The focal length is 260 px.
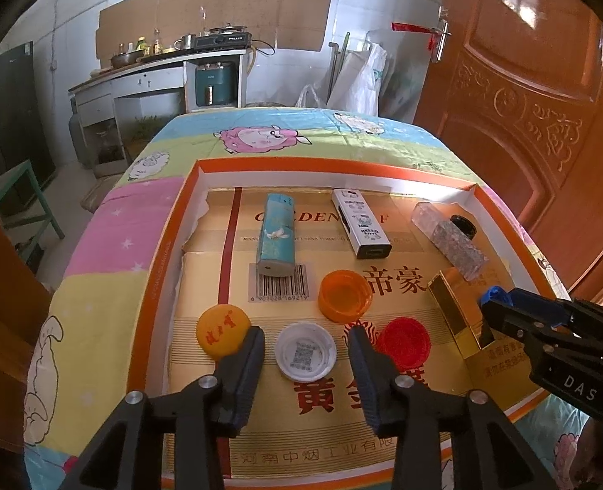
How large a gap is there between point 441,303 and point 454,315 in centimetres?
1.4

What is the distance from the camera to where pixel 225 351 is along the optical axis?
112 mm

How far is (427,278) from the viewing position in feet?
0.552

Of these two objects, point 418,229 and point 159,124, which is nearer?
point 418,229

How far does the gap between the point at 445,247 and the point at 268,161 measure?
166 millimetres

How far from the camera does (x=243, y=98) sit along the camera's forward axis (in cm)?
140.7

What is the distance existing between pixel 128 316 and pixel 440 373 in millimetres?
196

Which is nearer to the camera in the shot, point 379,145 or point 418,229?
point 418,229

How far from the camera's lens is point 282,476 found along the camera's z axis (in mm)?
80

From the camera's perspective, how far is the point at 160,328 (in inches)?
4.59

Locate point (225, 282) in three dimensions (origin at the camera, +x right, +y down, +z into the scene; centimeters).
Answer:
(-4.6, 2.2, 14.9)

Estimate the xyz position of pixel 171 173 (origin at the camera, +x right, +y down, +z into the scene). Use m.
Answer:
(-0.144, -0.081, 0.249)

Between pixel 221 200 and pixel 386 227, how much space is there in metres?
0.143

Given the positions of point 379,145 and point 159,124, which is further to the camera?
point 159,124

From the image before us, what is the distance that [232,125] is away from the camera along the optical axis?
0.367 metres

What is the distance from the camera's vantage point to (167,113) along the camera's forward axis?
1450mm

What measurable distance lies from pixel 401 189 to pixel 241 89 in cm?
142.7

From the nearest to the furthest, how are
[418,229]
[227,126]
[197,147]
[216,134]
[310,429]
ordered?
[310,429], [418,229], [197,147], [216,134], [227,126]

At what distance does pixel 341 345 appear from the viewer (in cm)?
13.1

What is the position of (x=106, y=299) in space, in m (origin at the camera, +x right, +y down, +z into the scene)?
(-0.133, 0.034, 0.134)

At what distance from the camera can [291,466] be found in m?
0.085

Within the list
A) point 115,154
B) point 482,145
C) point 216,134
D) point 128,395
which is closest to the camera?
point 128,395

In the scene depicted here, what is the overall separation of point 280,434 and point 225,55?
153.1cm
